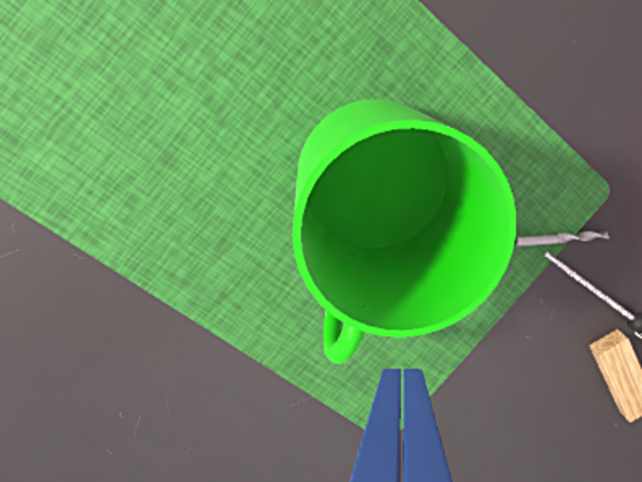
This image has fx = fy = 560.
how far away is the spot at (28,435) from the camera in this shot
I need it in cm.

37.3

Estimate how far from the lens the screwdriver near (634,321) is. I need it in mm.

348

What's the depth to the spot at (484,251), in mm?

246

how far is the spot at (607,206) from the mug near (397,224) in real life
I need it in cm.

13.7

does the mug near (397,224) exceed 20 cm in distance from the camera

yep

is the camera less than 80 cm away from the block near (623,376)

yep

